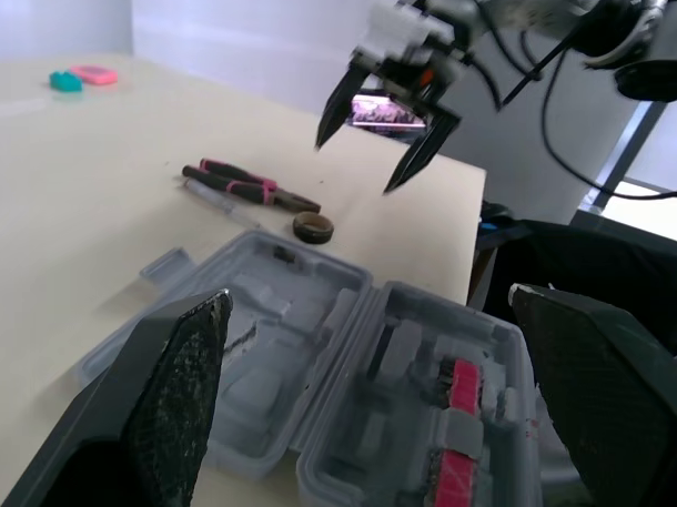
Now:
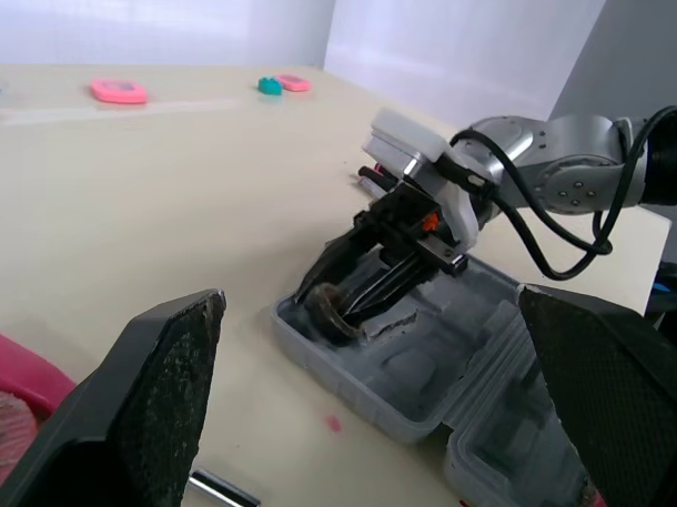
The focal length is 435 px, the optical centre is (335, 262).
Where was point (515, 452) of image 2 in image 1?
[367, 449]
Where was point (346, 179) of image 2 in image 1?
[171, 182]
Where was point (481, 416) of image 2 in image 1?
[328, 426]
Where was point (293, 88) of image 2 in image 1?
[96, 81]
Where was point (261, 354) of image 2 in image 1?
hidden
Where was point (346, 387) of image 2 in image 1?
hidden
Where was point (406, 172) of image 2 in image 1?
moved
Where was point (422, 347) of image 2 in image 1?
[264, 363]
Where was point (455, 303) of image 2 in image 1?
[296, 302]
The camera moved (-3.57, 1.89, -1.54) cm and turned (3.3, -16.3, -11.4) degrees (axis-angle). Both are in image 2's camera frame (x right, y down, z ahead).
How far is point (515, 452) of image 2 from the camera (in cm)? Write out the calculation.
In image 1: (367, 449)
Lens distortion: small
With the camera's turn undone = (367, 449) rotated by (-3.3, 16.3, 11.4) degrees = (455, 506)
Shift in x = 455 - 515 = -60 px
Pixels from centre = 455 - 335 = 120 px
Depth = (focal length · move right - pixels from centre · move ahead) / shift = (435 · (-3.57) - 120 · (-1.54)) / (-60) = (-1552.95 - (-184.8)) / (-60) = -1368.15 / (-60) = 22.8 cm
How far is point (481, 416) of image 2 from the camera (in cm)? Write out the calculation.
In image 1: (328, 426)
Lens distortion: small
With the camera's turn undone = (328, 426) rotated by (-3.3, 16.3, 11.4) degrees = (418, 468)
Shift in x = 418 - 481 = -63 px
Pixels from centre = 418 - 335 = 83 px
Depth = (focal length · move right - pixels from centre · move ahead) / shift = (435 · (-3.57) - 83 · (-1.54)) / (-63) = (-1552.95 - (-127.82)) / (-63) = -1425.13 / (-63) = 22.6 cm
